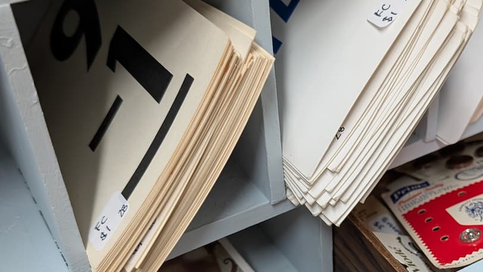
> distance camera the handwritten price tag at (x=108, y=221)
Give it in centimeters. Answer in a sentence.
The handwritten price tag at (x=108, y=221) lies at roughly 36.2 centimeters from the camera.
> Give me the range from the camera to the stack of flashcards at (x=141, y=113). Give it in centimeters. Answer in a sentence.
The estimated depth of the stack of flashcards at (x=141, y=113) from the camera is 37.1 centimeters.
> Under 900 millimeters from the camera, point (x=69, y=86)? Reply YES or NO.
YES
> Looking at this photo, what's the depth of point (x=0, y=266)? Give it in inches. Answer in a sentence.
From where the picture was taken, point (x=0, y=266) is about 14.5 inches away.
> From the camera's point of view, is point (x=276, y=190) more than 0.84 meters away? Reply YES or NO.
NO
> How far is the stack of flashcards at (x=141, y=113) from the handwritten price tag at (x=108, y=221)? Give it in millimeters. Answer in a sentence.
The stack of flashcards at (x=141, y=113) and the handwritten price tag at (x=108, y=221) are 44 millimeters apart.
